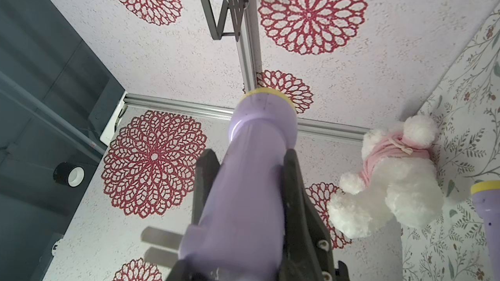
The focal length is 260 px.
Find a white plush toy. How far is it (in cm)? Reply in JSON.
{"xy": [395, 187], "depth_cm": 40.6}
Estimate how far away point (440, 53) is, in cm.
51.5
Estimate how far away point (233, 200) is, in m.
0.11
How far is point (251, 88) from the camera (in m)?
0.73
